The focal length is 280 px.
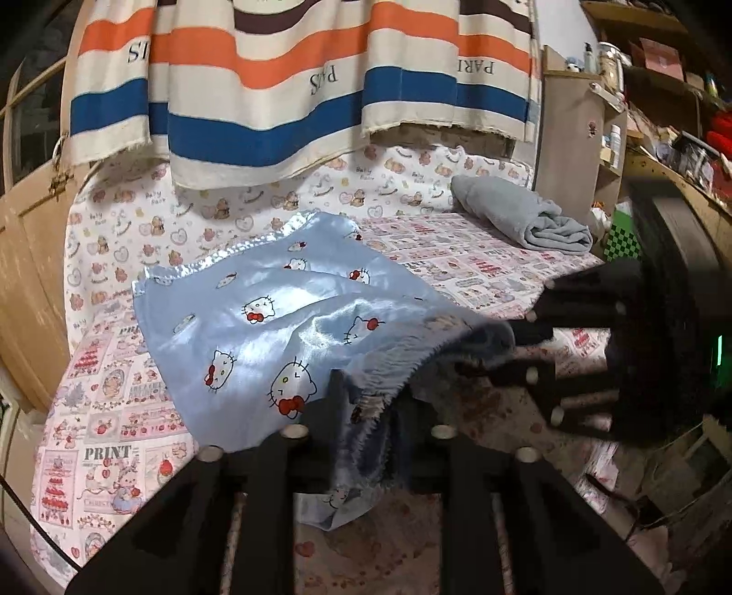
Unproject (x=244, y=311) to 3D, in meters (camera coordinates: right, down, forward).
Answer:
(-0.110, 0.005, 0.242)

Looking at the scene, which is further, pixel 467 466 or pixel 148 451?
pixel 148 451

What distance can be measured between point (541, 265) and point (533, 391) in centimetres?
35.0

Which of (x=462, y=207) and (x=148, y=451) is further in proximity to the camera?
(x=462, y=207)

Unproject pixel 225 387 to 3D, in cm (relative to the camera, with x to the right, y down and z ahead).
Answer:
(-9.5, 5.6, 17.1)

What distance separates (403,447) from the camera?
0.250 feet

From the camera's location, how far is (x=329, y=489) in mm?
64

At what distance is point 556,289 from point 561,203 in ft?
2.293

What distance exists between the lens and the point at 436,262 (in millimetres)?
373

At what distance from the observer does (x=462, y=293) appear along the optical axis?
308 millimetres

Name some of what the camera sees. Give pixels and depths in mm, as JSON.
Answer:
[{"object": "printed bedsheet", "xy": [480, 269], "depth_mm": 362}, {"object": "glossy pale-blue cat-print pants", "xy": [256, 338], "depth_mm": 195}]

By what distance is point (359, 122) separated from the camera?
430 millimetres

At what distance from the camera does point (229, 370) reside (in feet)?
0.587

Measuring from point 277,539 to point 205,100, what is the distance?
0.432m

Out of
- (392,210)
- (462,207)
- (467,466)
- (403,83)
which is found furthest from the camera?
(462,207)

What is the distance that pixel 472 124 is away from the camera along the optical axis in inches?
20.46

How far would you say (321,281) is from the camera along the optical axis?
279 millimetres

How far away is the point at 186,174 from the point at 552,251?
65.4 centimetres
